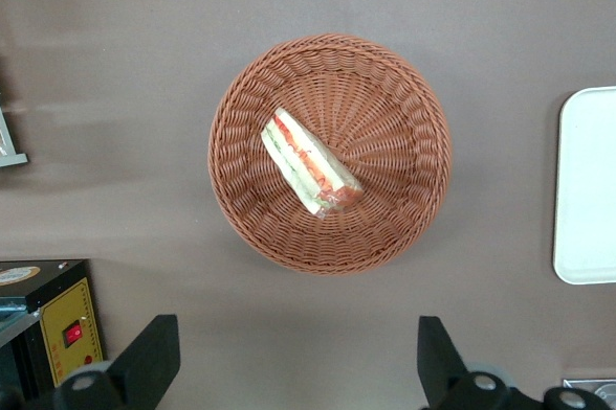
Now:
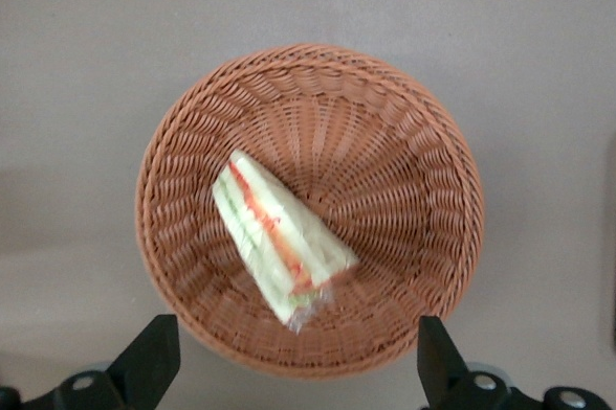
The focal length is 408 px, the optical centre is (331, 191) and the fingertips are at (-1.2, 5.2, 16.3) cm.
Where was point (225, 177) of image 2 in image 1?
[271, 126]
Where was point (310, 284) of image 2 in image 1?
[331, 190]
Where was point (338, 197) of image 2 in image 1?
[350, 143]
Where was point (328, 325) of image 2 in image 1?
[339, 240]
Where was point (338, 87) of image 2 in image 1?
[352, 65]
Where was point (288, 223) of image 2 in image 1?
[317, 153]
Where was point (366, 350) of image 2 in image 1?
[366, 255]
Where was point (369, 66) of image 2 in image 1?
[373, 49]
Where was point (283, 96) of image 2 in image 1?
[312, 71]
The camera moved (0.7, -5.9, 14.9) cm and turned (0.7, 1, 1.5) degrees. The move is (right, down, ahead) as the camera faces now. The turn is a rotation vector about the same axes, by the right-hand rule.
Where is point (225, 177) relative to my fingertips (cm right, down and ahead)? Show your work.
Match in image 1: (271, 126)
Lens distortion: small
Corrected for the turn = (271, 126) rotated by (-0.7, -1, -1.5) degrees = (262, 133)
Shift in y = 133 − 177 = -44 px
Pixels from centre = 133 − 191 = -58 px
Depth = (focal length × move down − pixels from centre × move ahead) ÷ shift = (408 × (-5.9) − (-58) × 14.9) ÷ (-44) = (-2407.2 − (-864.2)) ÷ (-44) = -1543 ÷ (-44) = 35.1 cm
Right of the camera = (x − centre x) × depth ÷ focal length = (225 − 331) × 35.1 ÷ 408 = -9.1 cm
Down from the camera = (y − centre y) × depth ÷ focal length = (177 − 191) × 35.1 ÷ 408 = -1.2 cm
Offset = (right, down, depth) − fingertips = (-9.1, -1.2, 35.1) − (-1.2, 5.2, 16.3) = (-7.9, -6.4, 18.8) cm
Between the fingers? no
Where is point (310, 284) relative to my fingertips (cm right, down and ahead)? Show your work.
Match in image 1: (331, 190)
Lens distortion: small
Corrected for the turn = (331, 190) rotated by (-0.7, -1, -1.5) degrees = (324, 195)
Shift in y = 195 − 284 = -89 px
Pixels from centre = 195 − 191 = 4 px
Depth = (focal length × move down − pixels from centre × move ahead) ÷ shift = (408 × (-5.9) − 4 × 14.9) ÷ (-89) = (-2407.2 − 59.6) ÷ (-89) = -2466.8 ÷ (-89) = 27.7 cm
Right of the camera = (x − centre x) × depth ÷ focal length = (310 − 331) × 27.7 ÷ 408 = -1.4 cm
Down from the camera = (y − centre y) × depth ÷ focal length = (284 − 191) × 27.7 ÷ 408 = 6.3 cm
Offset = (right, down, depth) − fingertips = (-1.4, 6.3, 27.7) − (-1.2, 5.2, 16.3) = (-0.2, 1.1, 11.4) cm
Between the fingers? no
